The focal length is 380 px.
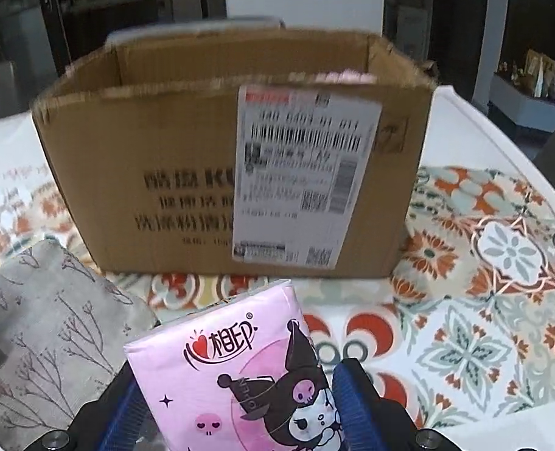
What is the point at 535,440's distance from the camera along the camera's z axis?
171mm

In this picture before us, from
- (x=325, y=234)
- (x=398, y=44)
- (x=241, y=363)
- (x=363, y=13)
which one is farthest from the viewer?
(x=398, y=44)

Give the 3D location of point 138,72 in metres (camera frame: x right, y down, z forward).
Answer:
(-0.122, -0.142, 0.306)

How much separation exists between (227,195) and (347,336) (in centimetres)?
12.0

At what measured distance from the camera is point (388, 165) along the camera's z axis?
20.8 cm

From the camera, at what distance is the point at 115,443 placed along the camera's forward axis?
7.0 centimetres

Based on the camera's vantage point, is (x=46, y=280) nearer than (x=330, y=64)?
Yes

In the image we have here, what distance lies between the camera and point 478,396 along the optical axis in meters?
0.200

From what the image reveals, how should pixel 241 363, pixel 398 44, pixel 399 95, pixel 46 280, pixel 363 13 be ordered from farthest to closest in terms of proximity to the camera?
1. pixel 398 44
2. pixel 363 13
3. pixel 399 95
4. pixel 46 280
5. pixel 241 363

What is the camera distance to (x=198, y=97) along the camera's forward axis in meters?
0.182

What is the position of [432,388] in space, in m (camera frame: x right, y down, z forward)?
(0.101, 0.099, 0.208)

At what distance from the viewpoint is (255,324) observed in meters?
0.092

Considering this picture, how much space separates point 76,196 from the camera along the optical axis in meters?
0.224

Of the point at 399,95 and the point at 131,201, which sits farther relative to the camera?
the point at 131,201

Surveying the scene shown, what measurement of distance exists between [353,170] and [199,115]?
0.090 m

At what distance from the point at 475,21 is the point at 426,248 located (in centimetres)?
281.8

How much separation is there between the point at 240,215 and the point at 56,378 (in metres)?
0.144

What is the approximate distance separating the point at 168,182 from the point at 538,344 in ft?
0.947

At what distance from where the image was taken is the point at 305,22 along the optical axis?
126.3 cm

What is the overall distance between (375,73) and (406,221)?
0.134m

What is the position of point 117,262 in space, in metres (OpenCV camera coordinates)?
(-0.122, 0.027, 0.267)

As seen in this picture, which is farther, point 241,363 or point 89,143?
point 89,143

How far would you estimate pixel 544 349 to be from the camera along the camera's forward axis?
22.2cm
